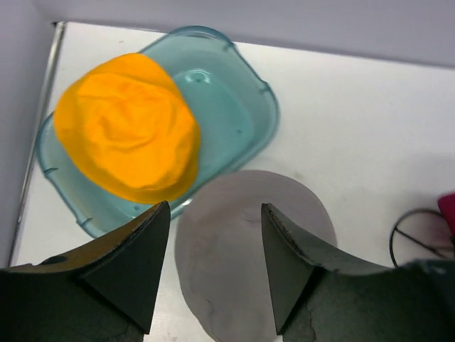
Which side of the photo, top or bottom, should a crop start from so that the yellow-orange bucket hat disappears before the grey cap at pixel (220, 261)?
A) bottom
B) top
B
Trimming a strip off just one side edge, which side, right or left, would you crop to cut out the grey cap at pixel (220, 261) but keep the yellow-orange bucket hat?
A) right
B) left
A
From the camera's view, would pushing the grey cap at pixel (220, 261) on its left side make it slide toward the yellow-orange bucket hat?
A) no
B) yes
A
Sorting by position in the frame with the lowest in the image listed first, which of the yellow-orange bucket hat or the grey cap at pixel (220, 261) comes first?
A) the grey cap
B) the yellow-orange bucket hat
A
